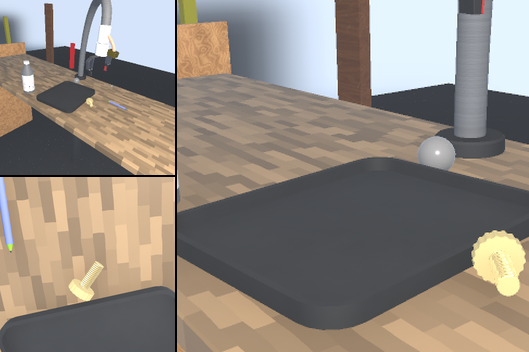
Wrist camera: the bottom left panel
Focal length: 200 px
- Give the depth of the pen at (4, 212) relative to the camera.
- 27.3 cm
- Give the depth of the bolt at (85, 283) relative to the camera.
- 28.1 cm
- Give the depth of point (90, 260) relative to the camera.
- 29.9 cm
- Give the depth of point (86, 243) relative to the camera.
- 29.3 cm
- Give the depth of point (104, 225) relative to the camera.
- 28.7 cm
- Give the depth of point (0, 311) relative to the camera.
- 32.0 cm
